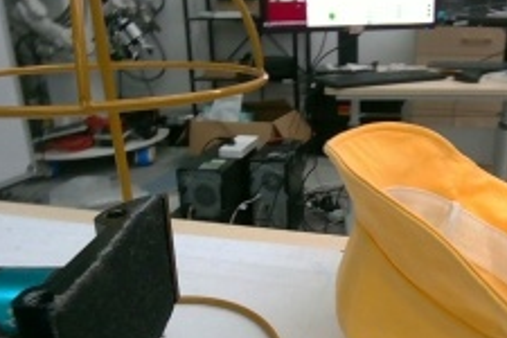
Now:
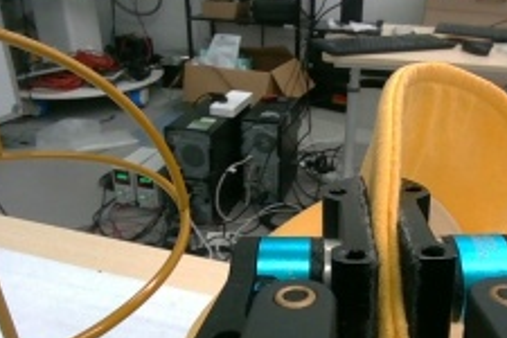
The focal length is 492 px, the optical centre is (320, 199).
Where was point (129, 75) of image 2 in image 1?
[137, 134]
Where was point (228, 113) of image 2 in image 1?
[237, 155]
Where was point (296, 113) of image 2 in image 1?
[299, 156]
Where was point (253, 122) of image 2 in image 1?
[260, 162]
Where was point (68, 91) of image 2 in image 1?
[79, 152]
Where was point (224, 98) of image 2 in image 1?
[232, 141]
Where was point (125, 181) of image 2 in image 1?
hidden
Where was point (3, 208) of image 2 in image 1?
hidden
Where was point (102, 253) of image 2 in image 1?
hidden
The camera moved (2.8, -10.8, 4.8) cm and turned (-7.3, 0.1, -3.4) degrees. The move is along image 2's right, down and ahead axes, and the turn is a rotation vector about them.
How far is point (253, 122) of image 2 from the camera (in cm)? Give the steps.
Match in image 1: (260, 162)
Lens distortion: small
With the camera's turn undone = (260, 162) rotated by (7.3, -0.1, 3.4) degrees = (262, 94)
Disparity in y = 94 − 122 = -28 px
Pixels from centre = 94 − 199 = -105 px
Depth = (focal length × move down − pixels from centre × move ahead) / disparity = (492 × (-10.8) − (-105) × 4.8) / (-28) = (-5313.6 − (-504)) / (-28) = -4809.6 / (-28) = 171.8 cm
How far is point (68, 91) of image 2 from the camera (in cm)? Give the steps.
Match in image 1: (79, 152)
Lens distortion: small
With the camera's turn undone = (79, 152) rotated by (7.3, -0.1, 3.4) degrees = (78, 73)
Disparity in y = 73 − 91 = -18 px
Pixels from centre = 73 − 199 = -126 px
Depth = (focal length × move down − pixels from centre × move ahead) / disparity = (492 × (-10.8) − (-126) × 4.8) / (-18) = (-5313.6 − (-604.8)) / (-18) = -4708.8 / (-18) = 261.6 cm
